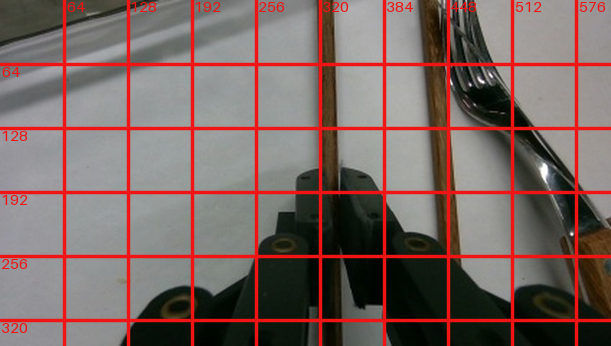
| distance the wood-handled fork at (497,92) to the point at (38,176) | 17.2cm. |
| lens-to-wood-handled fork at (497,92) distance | 12.5cm. |
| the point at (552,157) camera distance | 11.1cm. |
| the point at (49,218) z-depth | 10.1cm. |
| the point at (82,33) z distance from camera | 11.8cm. |
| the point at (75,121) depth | 11.0cm. |
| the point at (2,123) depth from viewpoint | 10.7cm. |
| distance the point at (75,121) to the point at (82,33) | 3.6cm. |
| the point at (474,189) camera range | 12.1cm. |
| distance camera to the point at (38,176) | 10.4cm. |
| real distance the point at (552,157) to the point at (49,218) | 17.3cm. |
